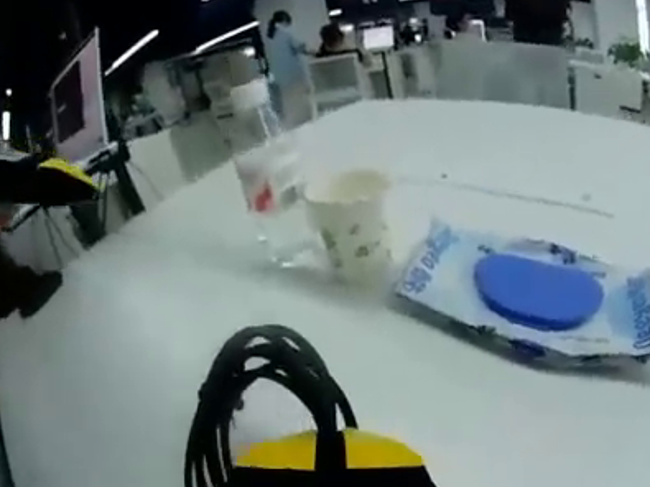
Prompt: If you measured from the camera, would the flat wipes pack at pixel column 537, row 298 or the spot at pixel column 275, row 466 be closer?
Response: the spot at pixel column 275, row 466

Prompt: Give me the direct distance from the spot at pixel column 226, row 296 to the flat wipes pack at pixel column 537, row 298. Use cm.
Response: 27.3 centimeters

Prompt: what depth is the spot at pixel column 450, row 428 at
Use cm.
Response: 17.0 centimeters

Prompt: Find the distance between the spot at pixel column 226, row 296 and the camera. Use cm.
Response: 32.6 centimeters

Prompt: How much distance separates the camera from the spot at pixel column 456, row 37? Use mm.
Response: 2280 millimeters

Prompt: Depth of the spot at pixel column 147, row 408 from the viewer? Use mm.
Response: 221 millimeters

